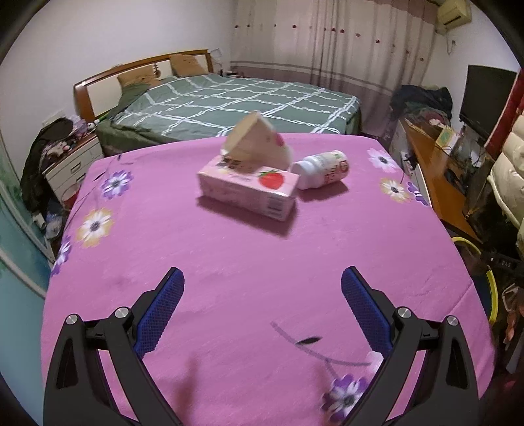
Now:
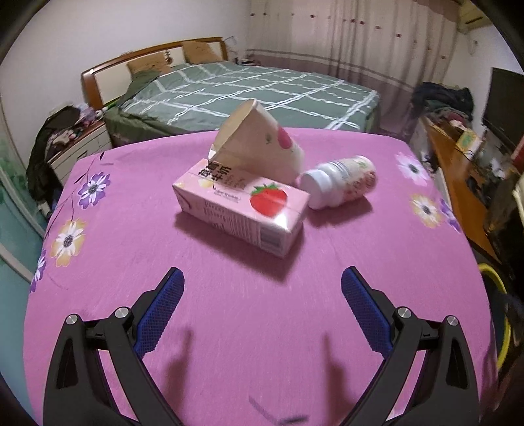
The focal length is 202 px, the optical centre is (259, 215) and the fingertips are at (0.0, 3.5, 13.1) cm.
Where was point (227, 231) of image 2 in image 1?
[241, 204]
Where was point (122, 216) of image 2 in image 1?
[148, 203]
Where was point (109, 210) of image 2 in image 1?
[134, 199]
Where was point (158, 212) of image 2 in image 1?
[181, 198]
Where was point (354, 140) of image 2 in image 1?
[334, 140]
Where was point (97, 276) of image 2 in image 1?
[131, 248]
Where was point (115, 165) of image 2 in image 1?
[135, 164]
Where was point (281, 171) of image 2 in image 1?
[277, 162]
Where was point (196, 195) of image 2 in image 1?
[218, 179]
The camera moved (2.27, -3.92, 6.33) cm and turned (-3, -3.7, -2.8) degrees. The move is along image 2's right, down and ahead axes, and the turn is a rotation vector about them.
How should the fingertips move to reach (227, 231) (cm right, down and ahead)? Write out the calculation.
Match in image 1: (241, 204)
Lens distortion: small
With the camera's turn undone = (241, 204) rotated by (3, 3.7, 2.8) degrees = (255, 193)
Parallax in y = 193 - 231 = -38 px
Pixels from centre = 193 - 215 = -22 px
Depth = (focal length * move down - pixels from centre * move ahead) / parallax = (202 * (-3.92) - (-22) * 6.33) / (-38) = (-791.84 - (-139.26)) / (-38) = -652.58 / (-38) = 17.2 cm
Right of the camera = (x - centre x) * depth / focal length = (227 - 259) * 17.2 / 202 = -2.7 cm
Down from the camera = (y - centre y) * depth / focal length = (231 - 215) * 17.2 / 202 = 1.4 cm
Offset = (right, down, depth) - fingertips = (-2.7, 1.4, 17.2) - (0.0, 3.5, 13.1) = (-2.7, -2.1, 4.1) cm
If I closed now, would that point be between the fingertips? no
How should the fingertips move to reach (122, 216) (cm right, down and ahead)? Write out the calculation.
Match in image 1: (148, 203)
Lens distortion: too large to triangulate
Depth by eye: about 19.3 cm
Right of the camera: about -15.8 cm
Down from the camera: about 0.2 cm
Offset = (right, down, depth) - fingertips = (-15.8, 0.2, 19.3) - (0.0, 3.5, 13.1) = (-15.8, -3.3, 6.2) cm
If I closed now, would that point be between the fingertips? no
